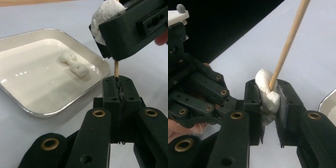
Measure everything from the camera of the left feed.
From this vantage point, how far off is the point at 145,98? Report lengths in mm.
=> 240 millimeters
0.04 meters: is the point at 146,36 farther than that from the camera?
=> yep
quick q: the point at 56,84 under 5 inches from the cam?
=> nope
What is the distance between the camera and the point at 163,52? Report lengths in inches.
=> 14.7 inches
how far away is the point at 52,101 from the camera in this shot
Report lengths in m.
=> 0.202 meters
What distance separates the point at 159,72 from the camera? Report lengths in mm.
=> 304 millimeters
